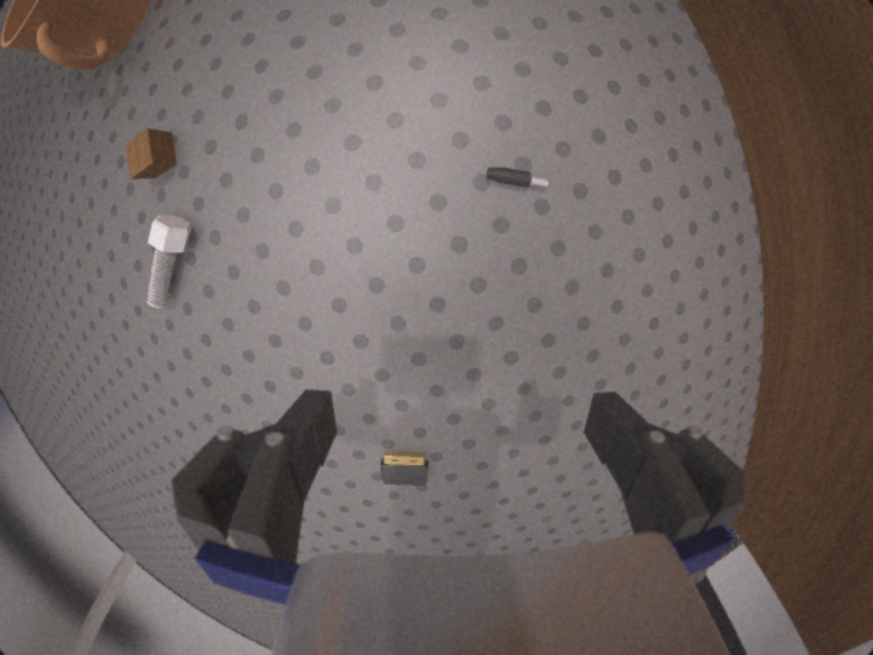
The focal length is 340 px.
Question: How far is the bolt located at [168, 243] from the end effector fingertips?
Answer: 19.0 centimeters

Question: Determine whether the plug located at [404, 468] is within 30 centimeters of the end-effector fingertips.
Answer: yes

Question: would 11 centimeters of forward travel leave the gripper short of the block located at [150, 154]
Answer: no

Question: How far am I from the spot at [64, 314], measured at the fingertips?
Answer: 38.4 centimeters

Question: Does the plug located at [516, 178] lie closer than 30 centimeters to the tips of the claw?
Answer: yes

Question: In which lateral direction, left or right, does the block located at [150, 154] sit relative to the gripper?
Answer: left

